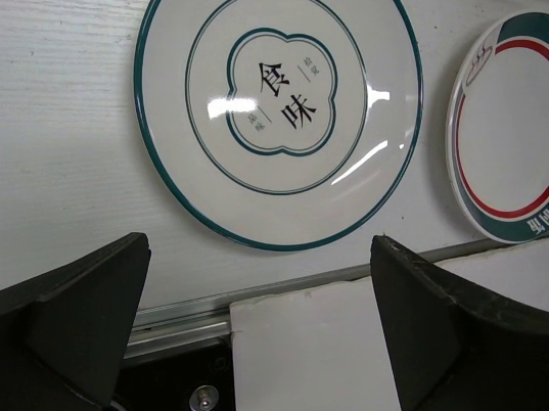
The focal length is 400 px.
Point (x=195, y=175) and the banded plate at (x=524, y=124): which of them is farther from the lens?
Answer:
It would be the banded plate at (x=524, y=124).
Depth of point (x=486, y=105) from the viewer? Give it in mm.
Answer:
348 millimetres or so.
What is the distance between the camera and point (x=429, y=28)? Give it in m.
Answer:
About 0.311 metres from the camera.
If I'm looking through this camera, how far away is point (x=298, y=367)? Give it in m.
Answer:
The depth is 0.298 metres.
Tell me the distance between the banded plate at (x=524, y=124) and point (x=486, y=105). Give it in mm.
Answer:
About 56 millimetres.
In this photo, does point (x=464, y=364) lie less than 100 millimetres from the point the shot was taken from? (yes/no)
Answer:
Yes.
